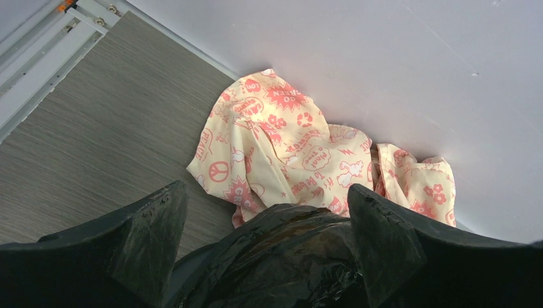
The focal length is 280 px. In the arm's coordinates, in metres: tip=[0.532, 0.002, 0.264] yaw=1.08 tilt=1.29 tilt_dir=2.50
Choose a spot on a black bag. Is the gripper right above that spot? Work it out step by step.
Black bag: at (288, 256)
Going straight down, the gripper lands at: (179, 231)
Error right in the picture ≈ 0.013 m
Error up in the picture ≈ -0.034 m
Picture right, in the arm's axes = (cos(yaw), sin(yaw)) = (cos(1.08), sin(1.08)) = (0.471, 0.882)
Picture up, in the arm's axes = (-sin(yaw), cos(yaw)) = (-0.882, 0.471)
Move = error right · picture right + error up · picture up = 0.013 · (0.471, 0.882) + (-0.034) · (-0.882, 0.471) = (0.036, -0.005) m
New position = tip + move = (0.532, 0.002) + (0.036, -0.005) = (0.568, -0.003) m
Distance to move = √(0.036² + (-0.005)²) = 0.036 m
Lined up (within 0.02 m)? 0.036 ≥ 0.02, so no
